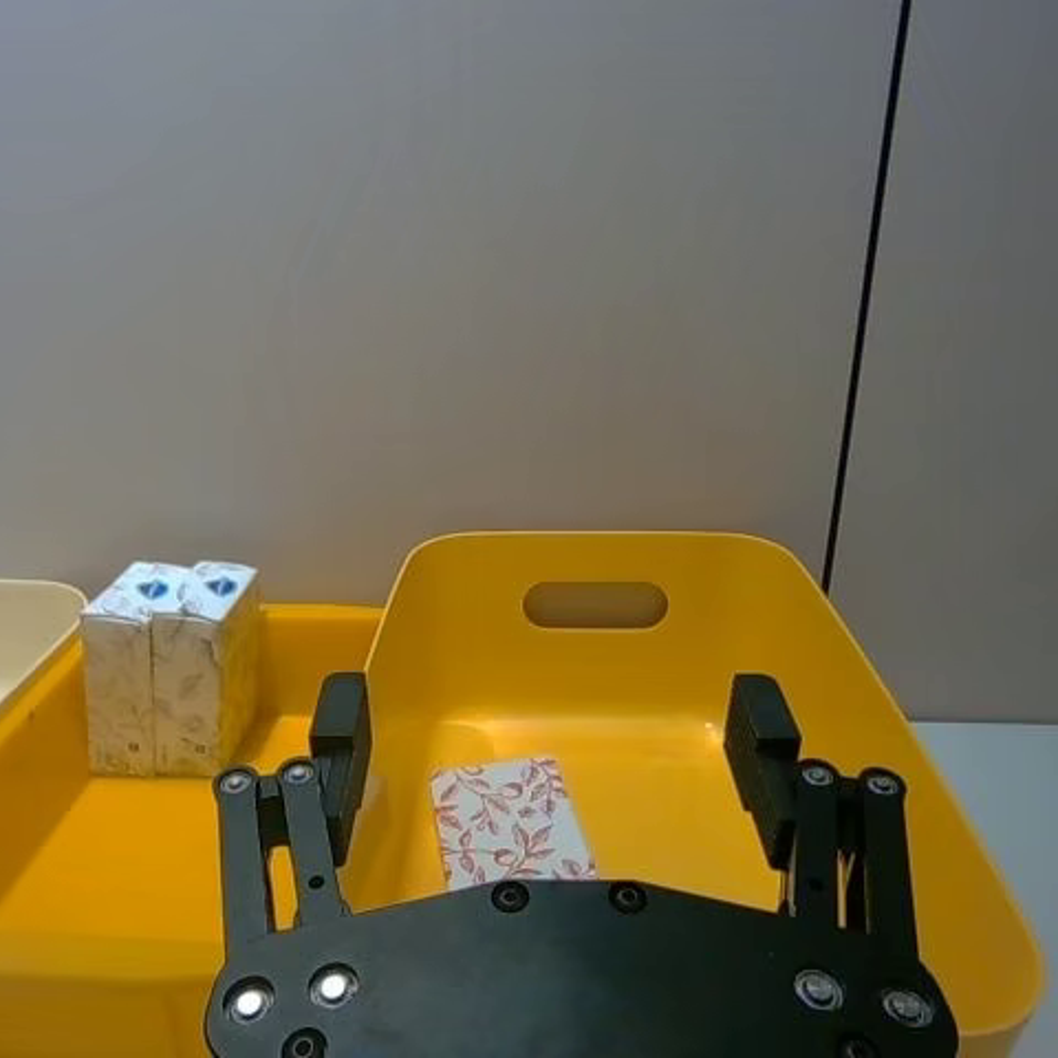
Prompt: how far is it the big yellow bin at (31, 915) to the white carton at (208, 633)
I need it in inches. Format: JSON
Response: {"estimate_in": 5.6}

Prompt: If you measured the white carton at (208, 633) with a tape, what would you get along its longest side? I need it in inches. Format: JSON
Response: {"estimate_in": 4.4}

